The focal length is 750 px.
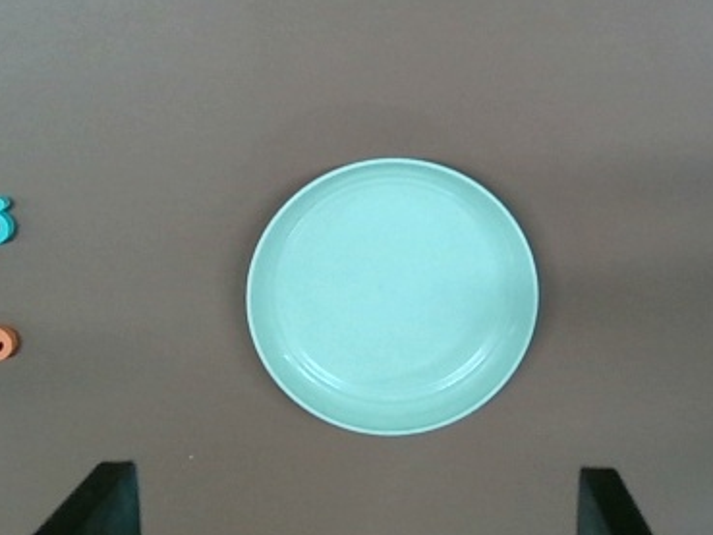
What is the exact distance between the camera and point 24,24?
490mm

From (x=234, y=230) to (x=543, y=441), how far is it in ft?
0.911

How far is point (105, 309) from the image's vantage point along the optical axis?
0.546 m

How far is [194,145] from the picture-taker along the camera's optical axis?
0.510 meters

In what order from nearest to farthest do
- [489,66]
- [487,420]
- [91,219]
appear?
1. [489,66]
2. [91,219]
3. [487,420]

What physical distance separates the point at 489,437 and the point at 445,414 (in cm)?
5.1

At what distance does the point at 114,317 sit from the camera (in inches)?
21.57

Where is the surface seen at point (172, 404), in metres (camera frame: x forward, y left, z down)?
(0.566, 0.133, 0.099)

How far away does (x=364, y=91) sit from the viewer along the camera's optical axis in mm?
496

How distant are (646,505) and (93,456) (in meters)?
0.422

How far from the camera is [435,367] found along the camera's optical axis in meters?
0.546

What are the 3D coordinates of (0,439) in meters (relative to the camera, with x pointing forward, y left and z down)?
(0.578, 0.260, 0.125)

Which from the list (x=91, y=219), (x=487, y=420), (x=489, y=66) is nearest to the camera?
(x=489, y=66)

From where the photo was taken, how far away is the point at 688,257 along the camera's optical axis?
52.1 cm

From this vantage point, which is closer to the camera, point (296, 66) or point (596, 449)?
point (296, 66)

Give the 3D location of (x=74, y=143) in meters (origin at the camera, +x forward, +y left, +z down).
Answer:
(0.512, 0.189, -0.084)

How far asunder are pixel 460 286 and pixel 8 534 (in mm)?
392

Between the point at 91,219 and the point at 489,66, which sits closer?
the point at 489,66

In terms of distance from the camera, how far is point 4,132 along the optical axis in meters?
0.511

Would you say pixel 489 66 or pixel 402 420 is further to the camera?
pixel 402 420

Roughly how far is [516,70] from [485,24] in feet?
0.122

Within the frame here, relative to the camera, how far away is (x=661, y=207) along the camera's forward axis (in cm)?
51.2

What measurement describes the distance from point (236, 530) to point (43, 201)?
28.3cm
